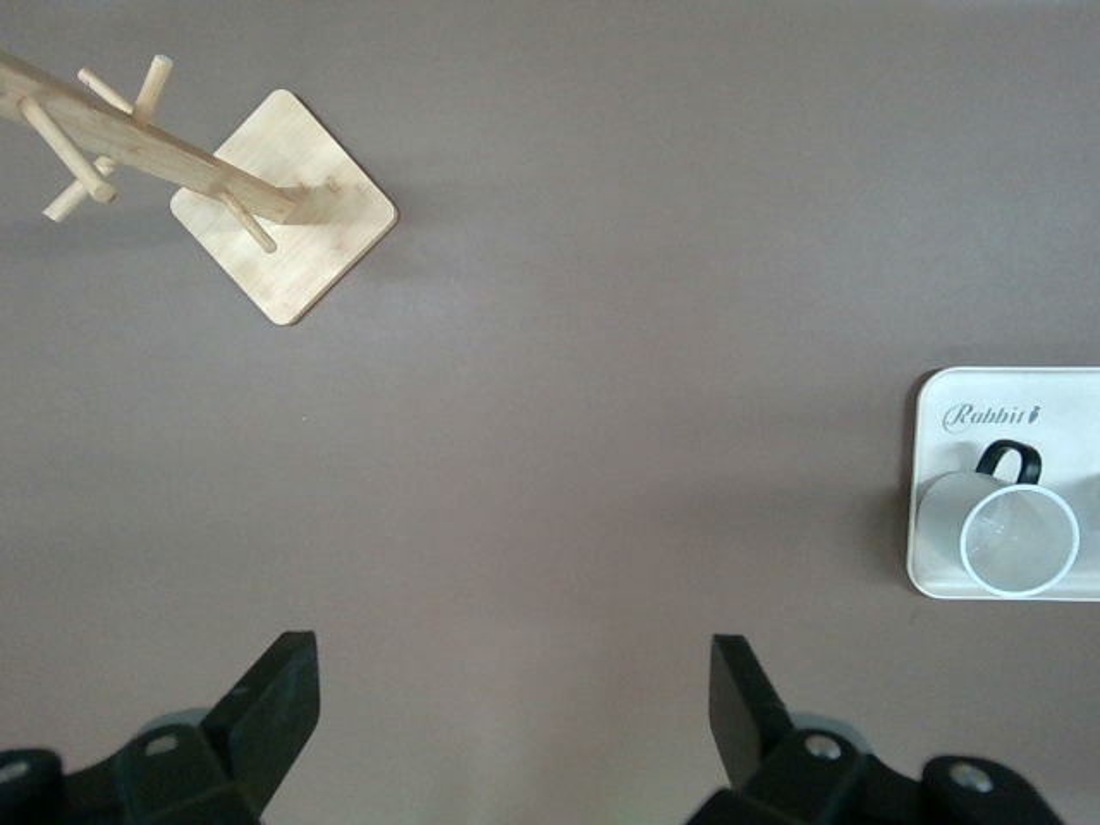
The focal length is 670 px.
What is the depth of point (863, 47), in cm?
58.8
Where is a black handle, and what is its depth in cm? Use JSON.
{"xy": [1028, 456], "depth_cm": 57.1}
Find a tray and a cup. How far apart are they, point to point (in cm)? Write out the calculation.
Tray: pixel (1044, 408), depth ≈ 61.4 cm
Cup: pixel (1009, 531), depth ≈ 61.6 cm
Gap in the image plane ≈ 12.0 cm
Depth gap = 61.6 - 61.4 = 0.2 cm
Total distance = sqrt(gap in the image plane^2 + depth gap^2) = sqrt(12.0^2 + 0.2^2) = 12.0 cm
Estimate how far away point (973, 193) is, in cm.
59.7
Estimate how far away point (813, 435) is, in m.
0.63
